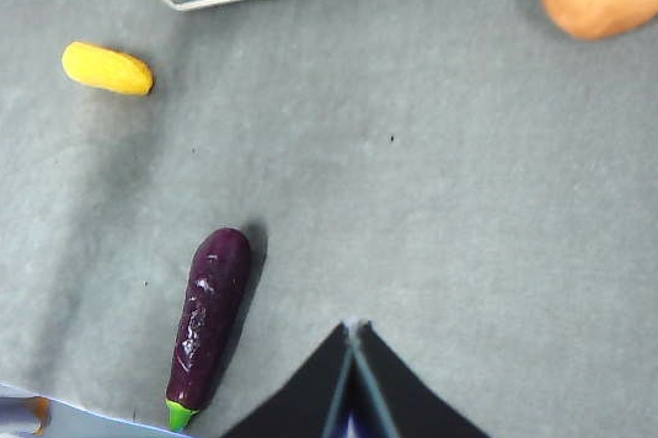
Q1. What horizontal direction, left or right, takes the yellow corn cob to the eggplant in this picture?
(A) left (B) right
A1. B

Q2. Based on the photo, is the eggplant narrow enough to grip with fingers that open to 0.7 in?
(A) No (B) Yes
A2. A

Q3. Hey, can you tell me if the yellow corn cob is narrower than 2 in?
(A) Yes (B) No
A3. A

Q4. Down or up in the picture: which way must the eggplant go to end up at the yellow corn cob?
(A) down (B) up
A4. B

